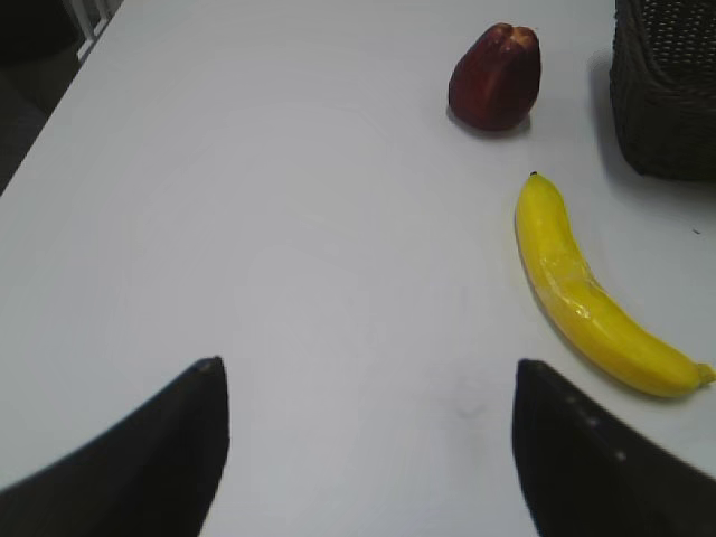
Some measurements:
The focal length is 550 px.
Q: What's the distance to point <126, 152> from the camera position?
A: About 19.8 inches.
Q: What's the distance to point <48, 492> from the camera position?
A: About 2.8 inches.
Q: What's the distance to point <687, 484> from the camera position?
A: About 2.9 inches.
Q: What's the distance to point <582, 182> from the camera position?
A: About 19.4 inches.
